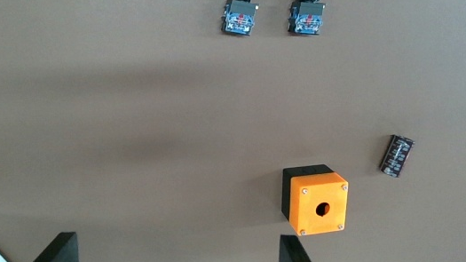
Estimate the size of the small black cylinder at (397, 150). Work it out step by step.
Physical size ≈ 6.2 cm
Edge pixels: (388, 174), (403, 137)
Apparent size = sqrt((403 - 388)^2 + (174 - 137)^2) = 40 px
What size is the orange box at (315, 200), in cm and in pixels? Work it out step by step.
Physical size ≈ 9.8 cm
Edge pixels: (315, 166), (315, 234)
Apparent size = 234 - 166 = 68 px
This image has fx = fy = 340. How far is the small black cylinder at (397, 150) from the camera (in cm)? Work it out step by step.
Distance = focal length * physical size / apparent size = 340 * 6.2 / 40 = 52.7 cm
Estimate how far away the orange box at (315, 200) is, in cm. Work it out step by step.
Distance = focal length * physical size / apparent size = 340 * 9.8 / 68 = 49.0 cm
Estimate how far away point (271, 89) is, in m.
0.49
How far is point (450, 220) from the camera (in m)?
0.61
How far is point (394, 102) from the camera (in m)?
0.52
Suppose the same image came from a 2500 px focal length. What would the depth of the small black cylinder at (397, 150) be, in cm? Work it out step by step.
Distance = focal length * physical size / apparent size = 2500 * 6.2 / 40 = 387.5 cm
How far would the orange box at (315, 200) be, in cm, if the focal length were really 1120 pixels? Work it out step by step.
Distance = focal length * physical size / apparent size = 1120 * 9.8 / 68 = 161.4 cm
